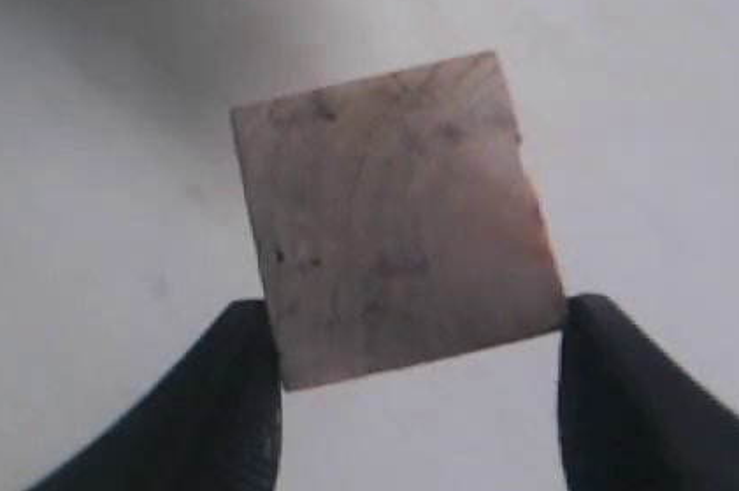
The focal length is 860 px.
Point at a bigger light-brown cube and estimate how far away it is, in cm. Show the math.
Pixel: (401, 235)
Edge pixels: (258, 250), (533, 190)
Span in the image = √((533 − 258)² + (250 − 190)²) = 281 px
True span ≈ 3.5 cm
Depth = focal length × true span ÷ span in the image = 860 × 3.5 ÷ 281 = 10.7 cm
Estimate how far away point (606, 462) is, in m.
0.093
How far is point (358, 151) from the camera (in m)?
0.110
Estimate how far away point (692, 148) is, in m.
0.189
